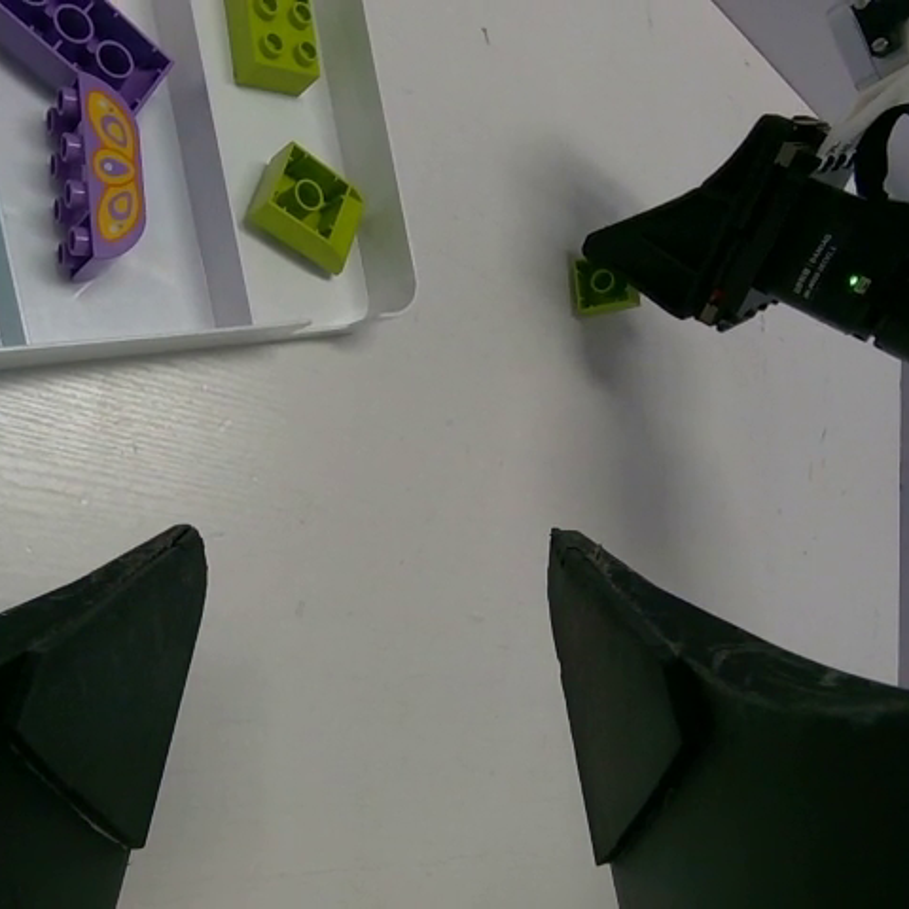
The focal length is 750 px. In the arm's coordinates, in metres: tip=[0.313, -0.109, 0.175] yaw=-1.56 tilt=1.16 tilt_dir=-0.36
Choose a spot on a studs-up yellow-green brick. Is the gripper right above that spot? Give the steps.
Studs-up yellow-green brick: at (273, 36)
Going straight down, the gripper lands at: (113, 555)
Offset right in the image ≈ 0.042 m
Offset up in the image ≈ 0.213 m
Image right, in the arm's axes = (cos(yaw), sin(yaw)) = (cos(-1.56), sin(-1.56)) = (0.011, -1.000)
Image up, in the arm's axes = (-sin(yaw), cos(yaw)) = (1.000, 0.011)
Move = offset right × image right + offset up × image up = 0.042 × (0.011, -1.000) + 0.213 × (1.000, 0.011) = (0.213, -0.040) m
Goal = tip + move = (0.313, -0.109) + (0.213, -0.040) = (0.526, -0.149) m
Length of the move = √(0.213² + (-0.040)²) = 0.217 m
Lined up (within 0.02 m)? 0.217 ≥ 0.02, so no
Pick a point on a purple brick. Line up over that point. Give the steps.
Purple brick: at (93, 124)
Going straight down, the gripper lands at: (113, 555)
Offset right in the image ≈ -0.027 m
Offset up in the image ≈ 0.142 m
Image right, in the arm's axes = (cos(yaw), sin(yaw)) = (cos(-1.56), sin(-1.56)) = (0.011, -1.000)
Image up, in the arm's axes = (-sin(yaw), cos(yaw)) = (1.000, 0.011)
Move = offset right × image right + offset up × image up = -0.027 × (0.011, -1.000) + 0.142 × (1.000, 0.011) = (0.142, 0.029) m
Goal = tip + move = (0.313, -0.109) + (0.142, 0.029) = (0.455, -0.080) m
Length of the move = √(0.142² + 0.029²) = 0.145 m
Already lined up (within 0.02 m)? 0.145 ≥ 0.02, so no
